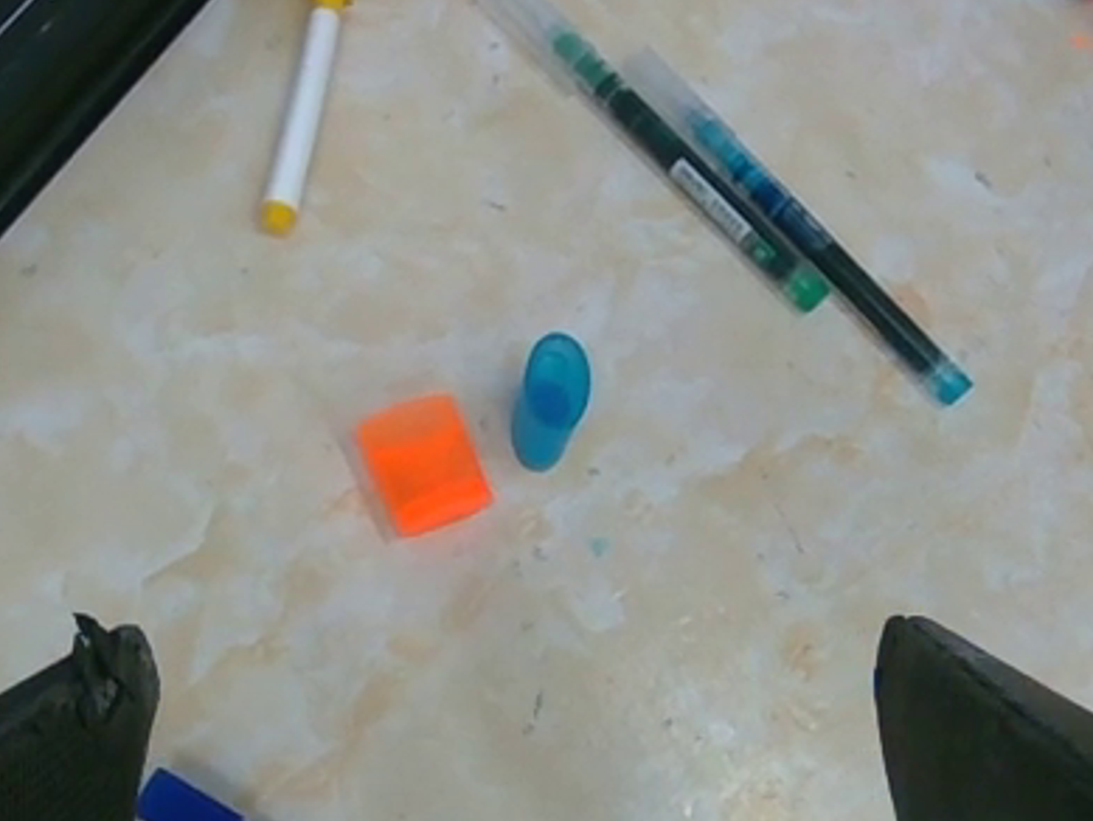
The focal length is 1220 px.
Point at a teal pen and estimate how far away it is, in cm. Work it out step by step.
Position in the image: (656, 82)
Opposite edges: (634, 56), (960, 398)
Size in the image = √((960 − 634)² + (398 − 56)²) = 472 px
Physical size ≈ 14.3 cm
Distance from the camera = focal length × physical size / size in the image = 1220 × 14.3 / 472 = 37.0 cm
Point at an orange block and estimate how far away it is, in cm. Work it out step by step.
Position in the image: (417, 437)
Opposite edges: (402, 406), (445, 525)
Size in the image = √((445 − 402)² + (525 − 406)²) = 127 px
Physical size ≈ 3.2 cm
Distance from the camera = focal length × physical size / size in the image = 1220 × 3.2 / 127 = 30.7 cm
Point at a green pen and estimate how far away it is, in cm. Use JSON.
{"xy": [524, 12], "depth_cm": 37.6}
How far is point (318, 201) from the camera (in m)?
0.344
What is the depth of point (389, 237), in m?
0.343
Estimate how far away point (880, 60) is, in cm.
39.3
